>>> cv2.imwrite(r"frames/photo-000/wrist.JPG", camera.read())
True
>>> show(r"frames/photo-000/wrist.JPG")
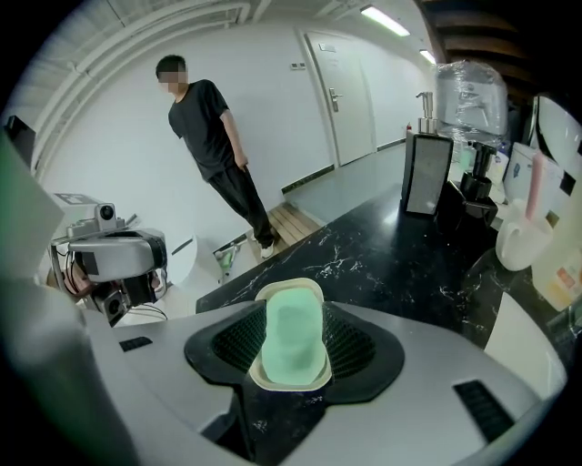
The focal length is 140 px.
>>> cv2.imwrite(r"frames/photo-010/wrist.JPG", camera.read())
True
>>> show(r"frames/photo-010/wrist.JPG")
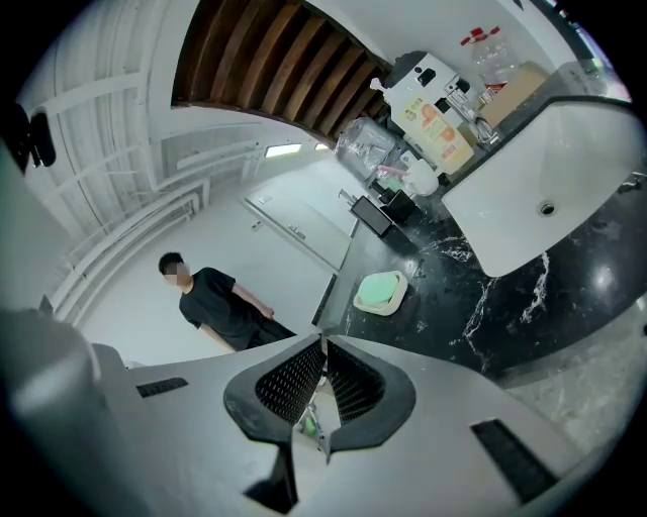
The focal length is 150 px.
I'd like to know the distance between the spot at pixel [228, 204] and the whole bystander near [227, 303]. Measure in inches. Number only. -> 66.4
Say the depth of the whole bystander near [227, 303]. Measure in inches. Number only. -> 37.1
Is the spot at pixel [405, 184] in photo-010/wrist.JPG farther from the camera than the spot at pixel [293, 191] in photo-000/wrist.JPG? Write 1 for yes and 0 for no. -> 0
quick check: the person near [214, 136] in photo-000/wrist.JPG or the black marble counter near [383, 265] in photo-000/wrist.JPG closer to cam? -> black marble counter
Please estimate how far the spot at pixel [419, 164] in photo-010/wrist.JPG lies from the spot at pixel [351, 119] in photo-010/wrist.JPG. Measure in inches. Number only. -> 85.2
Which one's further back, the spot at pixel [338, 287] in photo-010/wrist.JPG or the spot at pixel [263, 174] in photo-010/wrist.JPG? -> spot at pixel [263, 174] in photo-010/wrist.JPG
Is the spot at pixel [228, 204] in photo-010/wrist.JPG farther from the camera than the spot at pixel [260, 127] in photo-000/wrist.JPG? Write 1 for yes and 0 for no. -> 1
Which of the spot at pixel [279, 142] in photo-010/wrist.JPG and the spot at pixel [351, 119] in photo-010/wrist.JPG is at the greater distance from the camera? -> spot at pixel [279, 142] in photo-010/wrist.JPG
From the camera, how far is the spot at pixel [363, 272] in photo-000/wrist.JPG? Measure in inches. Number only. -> 6.1
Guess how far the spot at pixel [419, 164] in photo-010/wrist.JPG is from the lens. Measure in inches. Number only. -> 12.3
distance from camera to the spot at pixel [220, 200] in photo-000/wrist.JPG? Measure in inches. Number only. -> 55.1
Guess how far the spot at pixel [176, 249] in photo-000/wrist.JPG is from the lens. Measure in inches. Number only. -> 53.2
